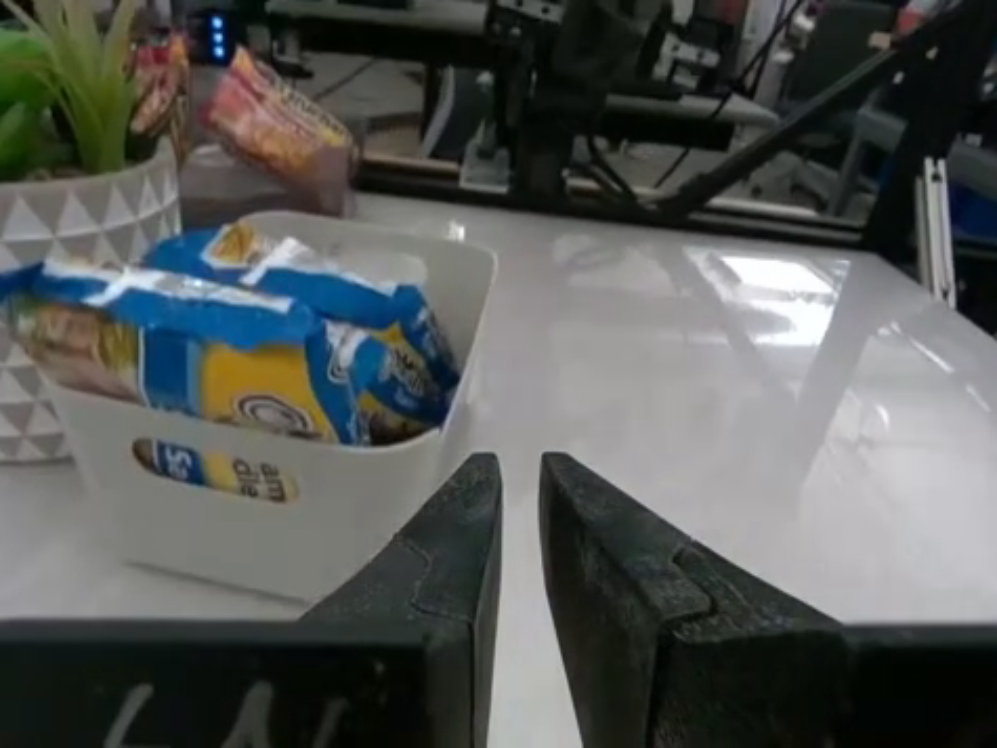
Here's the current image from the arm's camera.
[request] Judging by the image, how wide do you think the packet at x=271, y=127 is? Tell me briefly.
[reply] Looks like 12.3 cm.
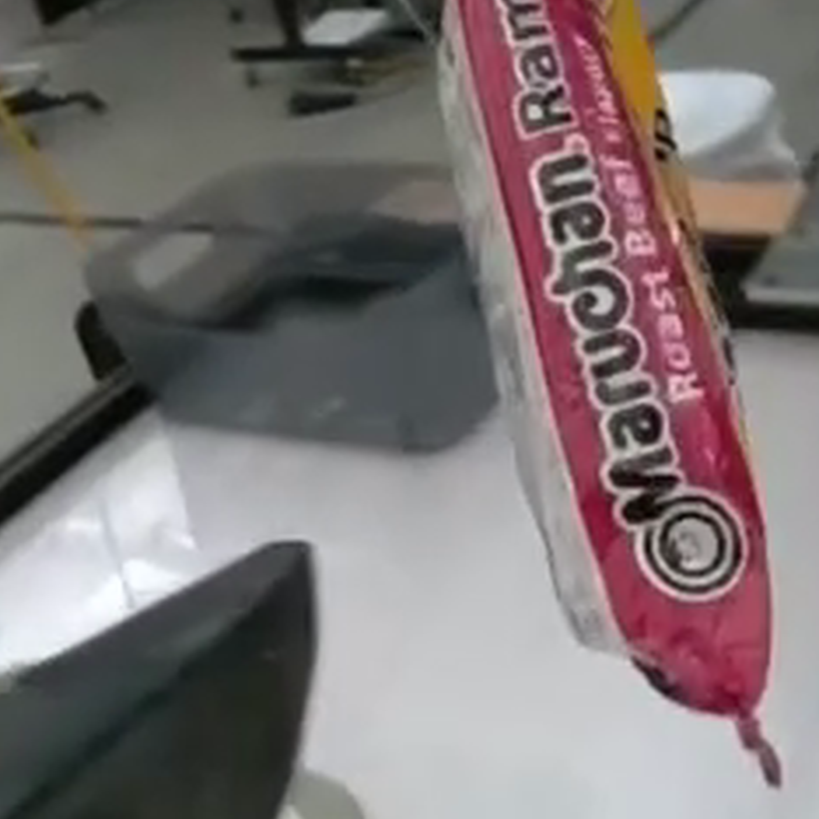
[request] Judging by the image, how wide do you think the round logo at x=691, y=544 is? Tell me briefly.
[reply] Looks like 1.1 cm.
